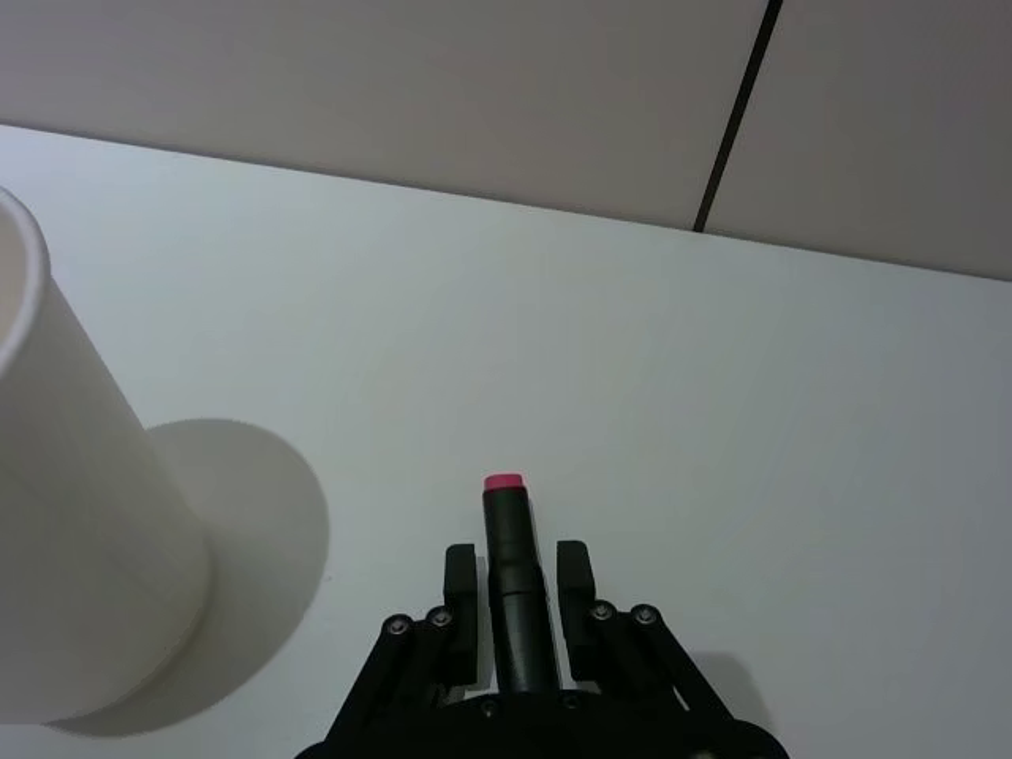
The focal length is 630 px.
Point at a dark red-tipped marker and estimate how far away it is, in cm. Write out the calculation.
Position in the image: (506, 506)
Edges: (489, 588), (542, 580)
Size in the image = √((542 − 489)² + (588 − 580)²) = 54 px
True size ≈ 1.3 cm
Depth = focal length × true size ÷ size in the image = 630 × 1.3 ÷ 54 = 15.2 cm
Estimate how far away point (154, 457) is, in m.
0.153
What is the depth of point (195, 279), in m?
0.254
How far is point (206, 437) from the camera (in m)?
0.213
